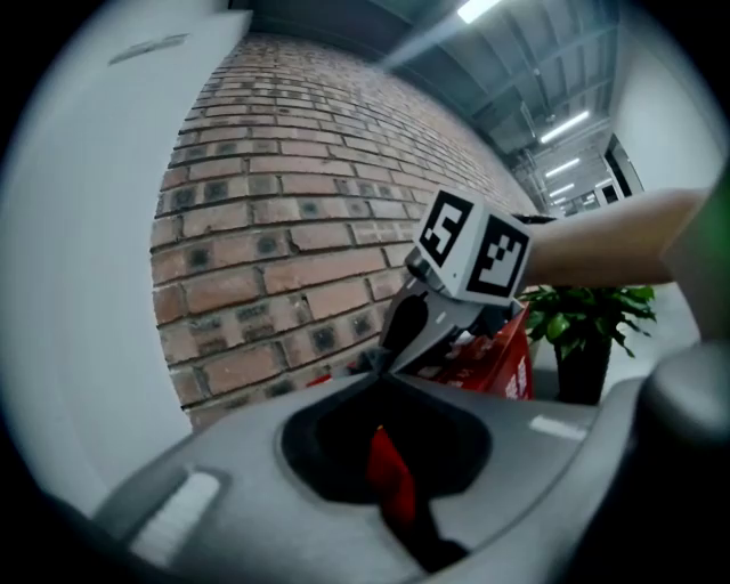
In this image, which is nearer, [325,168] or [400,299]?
[400,299]

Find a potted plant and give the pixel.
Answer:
(587, 324)

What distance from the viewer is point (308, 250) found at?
0.941 feet

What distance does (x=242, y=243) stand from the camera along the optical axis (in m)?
0.232

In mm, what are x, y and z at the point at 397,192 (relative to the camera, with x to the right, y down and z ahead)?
(75, -271, 439)

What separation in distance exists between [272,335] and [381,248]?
0.271 metres

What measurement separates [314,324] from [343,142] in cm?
47.9

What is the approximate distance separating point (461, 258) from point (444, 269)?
17 millimetres

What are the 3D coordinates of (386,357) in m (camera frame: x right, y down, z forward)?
(0.017, 0.073, 0.176)

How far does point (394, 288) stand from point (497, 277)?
0.860ft

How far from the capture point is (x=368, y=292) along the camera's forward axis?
0.330 metres

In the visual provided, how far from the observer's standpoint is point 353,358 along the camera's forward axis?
0.286 meters

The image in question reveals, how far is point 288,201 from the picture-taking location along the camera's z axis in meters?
0.282

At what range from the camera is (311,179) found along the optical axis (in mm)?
316

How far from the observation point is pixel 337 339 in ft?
0.920

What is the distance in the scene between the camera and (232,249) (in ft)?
0.729

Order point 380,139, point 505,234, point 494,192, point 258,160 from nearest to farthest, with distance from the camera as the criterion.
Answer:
point 505,234 → point 258,160 → point 380,139 → point 494,192

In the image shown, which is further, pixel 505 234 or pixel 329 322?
pixel 329 322
